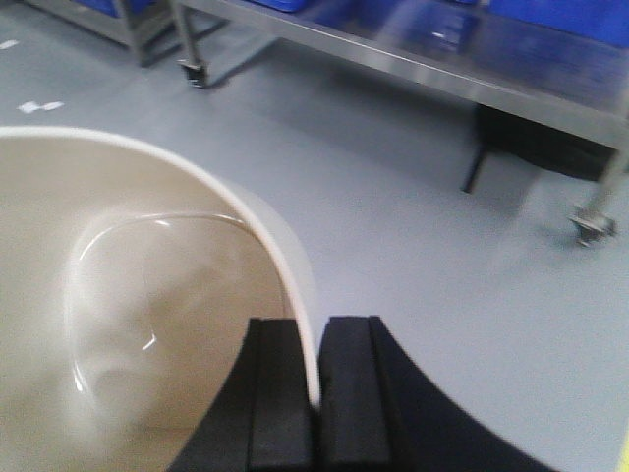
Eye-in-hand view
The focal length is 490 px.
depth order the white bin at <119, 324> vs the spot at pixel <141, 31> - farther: the spot at pixel <141, 31>
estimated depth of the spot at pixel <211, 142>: 5.4 feet
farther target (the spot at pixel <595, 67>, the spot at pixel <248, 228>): the spot at pixel <595, 67>
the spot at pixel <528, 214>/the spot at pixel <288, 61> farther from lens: the spot at pixel <288, 61>
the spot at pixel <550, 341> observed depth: 3.7 feet
